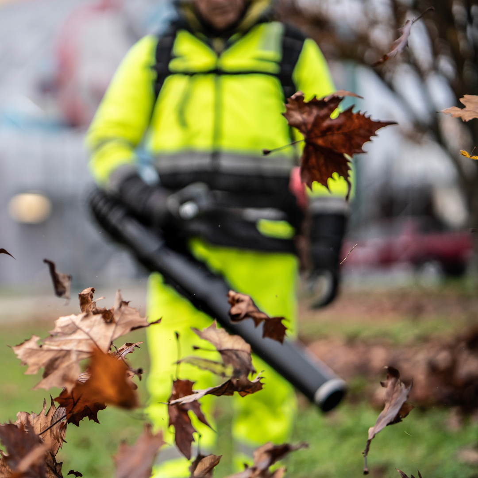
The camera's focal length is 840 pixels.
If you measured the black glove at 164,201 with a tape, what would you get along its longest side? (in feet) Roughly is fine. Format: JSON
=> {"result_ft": 1}
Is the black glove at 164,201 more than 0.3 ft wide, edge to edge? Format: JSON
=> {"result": true}
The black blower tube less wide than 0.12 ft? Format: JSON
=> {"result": false}
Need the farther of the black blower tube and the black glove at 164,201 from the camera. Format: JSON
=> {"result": "black glove"}
